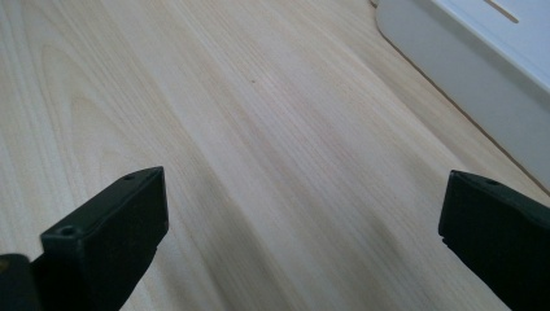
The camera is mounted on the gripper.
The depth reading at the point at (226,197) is 12 cm.
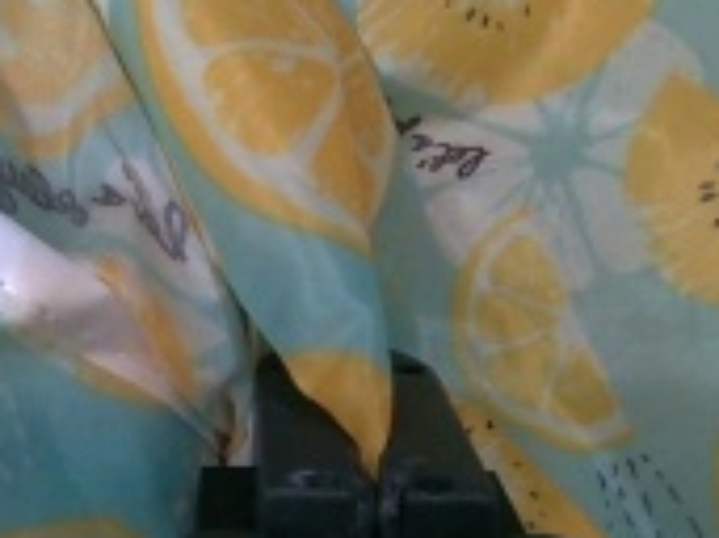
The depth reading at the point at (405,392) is 10 cm.
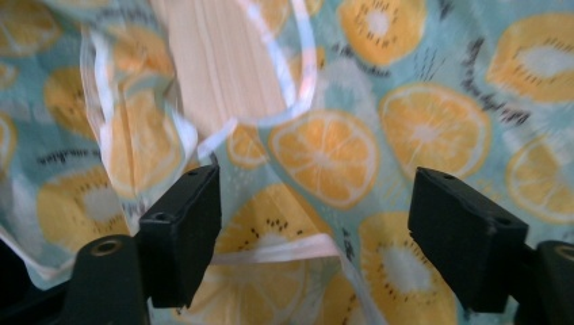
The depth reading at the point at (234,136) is 15 cm.
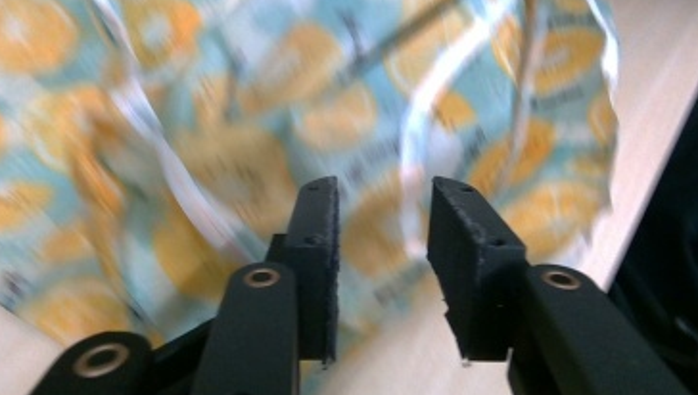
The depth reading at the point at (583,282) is 7 cm.
